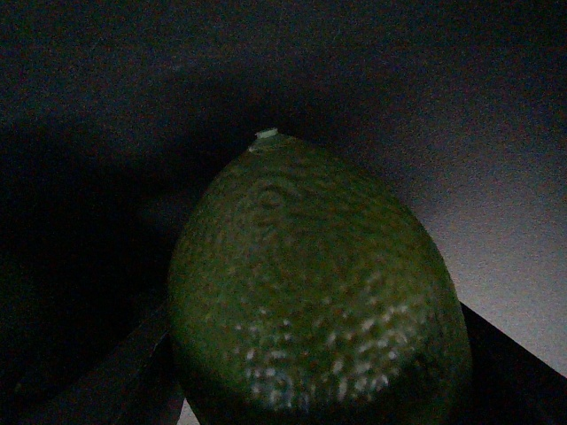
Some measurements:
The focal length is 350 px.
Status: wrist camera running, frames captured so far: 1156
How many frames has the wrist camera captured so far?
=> It has captured 1156 frames so far.
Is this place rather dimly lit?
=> Yes, most of the scene is in deep shadow.
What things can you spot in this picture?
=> A bumpy green fruit, dark gripper parts, a grey surface
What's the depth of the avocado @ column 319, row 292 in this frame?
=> 6.0 cm
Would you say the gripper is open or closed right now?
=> It looks open, with its dark parts spread apart on either side.
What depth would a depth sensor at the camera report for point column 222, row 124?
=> 10.6 cm
